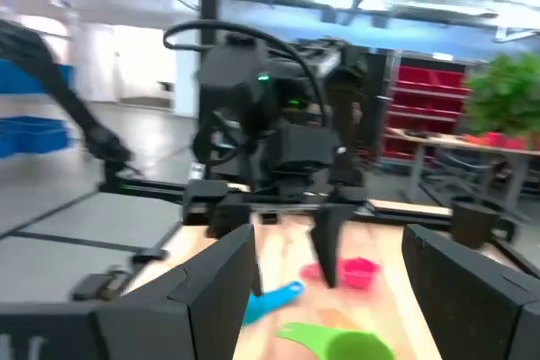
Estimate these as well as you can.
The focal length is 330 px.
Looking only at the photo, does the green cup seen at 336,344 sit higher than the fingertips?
No.
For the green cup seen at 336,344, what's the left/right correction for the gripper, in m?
About 0.034 metres right.
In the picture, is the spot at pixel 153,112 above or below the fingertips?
The spot at pixel 153,112 appears above the fingertips in the picture.
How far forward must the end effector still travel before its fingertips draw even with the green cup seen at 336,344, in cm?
Around 18.1 centimetres forward.
